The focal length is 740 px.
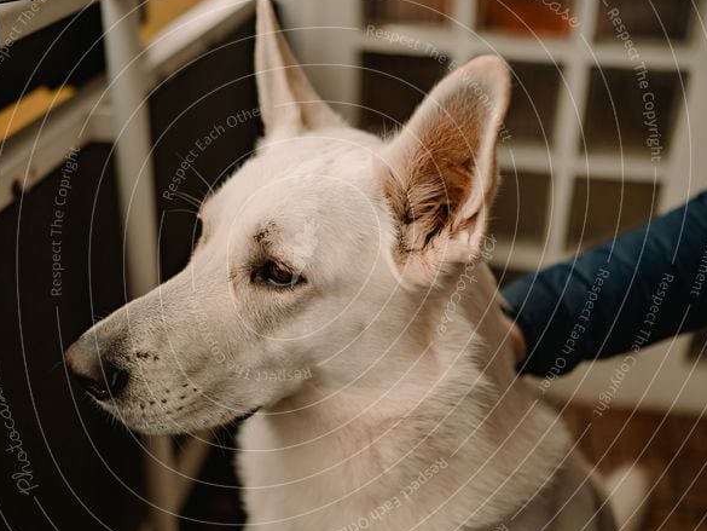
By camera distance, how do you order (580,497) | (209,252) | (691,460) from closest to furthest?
(209,252)
(580,497)
(691,460)

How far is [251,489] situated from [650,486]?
0.51 m

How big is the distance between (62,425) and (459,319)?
17.0 inches

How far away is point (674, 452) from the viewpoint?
1039 millimetres

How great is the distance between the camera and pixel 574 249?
0.97 meters

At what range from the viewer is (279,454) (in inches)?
29.0

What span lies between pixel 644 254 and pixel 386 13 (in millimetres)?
365

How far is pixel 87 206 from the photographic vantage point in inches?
30.0

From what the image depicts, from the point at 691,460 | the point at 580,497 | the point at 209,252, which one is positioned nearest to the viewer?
the point at 209,252

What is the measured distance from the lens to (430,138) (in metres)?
0.56

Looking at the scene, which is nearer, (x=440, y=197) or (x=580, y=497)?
(x=440, y=197)

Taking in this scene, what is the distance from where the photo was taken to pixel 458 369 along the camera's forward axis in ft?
2.17

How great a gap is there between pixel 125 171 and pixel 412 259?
1.16 ft

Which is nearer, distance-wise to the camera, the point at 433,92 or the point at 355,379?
the point at 433,92

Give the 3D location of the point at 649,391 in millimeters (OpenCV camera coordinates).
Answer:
(429, 183, 1108)

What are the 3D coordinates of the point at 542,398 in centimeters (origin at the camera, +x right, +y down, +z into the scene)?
(19, 14, 77)

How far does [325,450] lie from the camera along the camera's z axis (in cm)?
71

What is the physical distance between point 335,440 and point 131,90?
0.41m

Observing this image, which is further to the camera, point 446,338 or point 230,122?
point 230,122

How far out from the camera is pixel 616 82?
0.82 m

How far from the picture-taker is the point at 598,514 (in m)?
0.80

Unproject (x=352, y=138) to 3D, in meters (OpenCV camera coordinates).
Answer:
(0.00, -0.11, 0.67)

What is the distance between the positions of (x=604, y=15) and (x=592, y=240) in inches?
12.2
